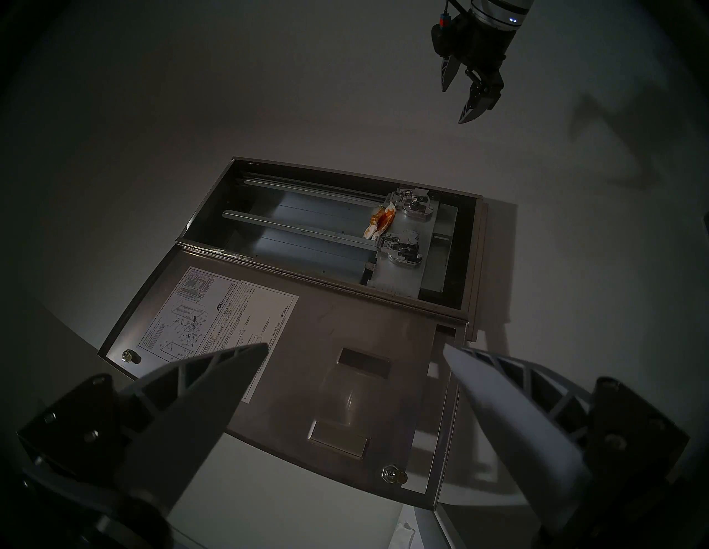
Quick one: point (x=459, y=210) or point (x=214, y=165), which is farther out from the camera?

Looks like point (x=214, y=165).

Quick one: point (x=205, y=497) or point (x=566, y=344), which is farther out from the camera?

Looks like point (x=205, y=497).

Quick one: point (x=435, y=487) or point (x=431, y=336), which is farther out from the camera?

Looks like point (x=431, y=336).

How far away from the viewer does point (x=293, y=196) sit?

The depth is 70.2cm.

Compute the norm of the vector from point (x=205, y=497) to point (x=293, y=196).

roughly 83.9cm

